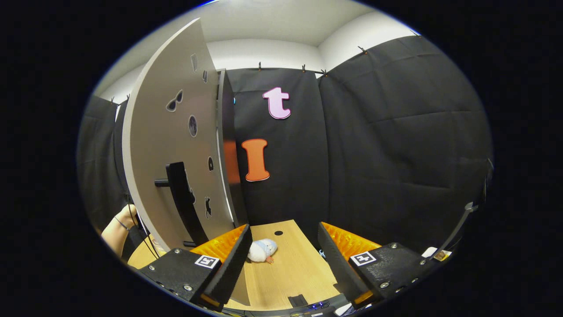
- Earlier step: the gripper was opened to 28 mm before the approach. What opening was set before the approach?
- 28 mm
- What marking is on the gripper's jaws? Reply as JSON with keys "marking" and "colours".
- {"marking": "square fiducial tag", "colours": ["black", "white"]}
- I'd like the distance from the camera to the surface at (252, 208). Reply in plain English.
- In camera coordinates, the surface at (252, 208) has a depth of 102.9 cm.
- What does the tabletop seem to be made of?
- Light wood or wood laminate
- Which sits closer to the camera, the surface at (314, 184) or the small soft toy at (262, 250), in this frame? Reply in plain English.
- Out of the surface at (314, 184) and the small soft toy at (262, 250), closest to the camera is the small soft toy at (262, 250).
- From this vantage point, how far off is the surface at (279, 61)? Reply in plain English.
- From the lens, the surface at (279, 61) is about 101.5 cm away.
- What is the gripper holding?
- Nothing, it's open
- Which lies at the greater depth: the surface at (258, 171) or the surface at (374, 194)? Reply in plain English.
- Between the surface at (258, 171) and the surface at (374, 194), the one lying at greater depth is the surface at (258, 171).
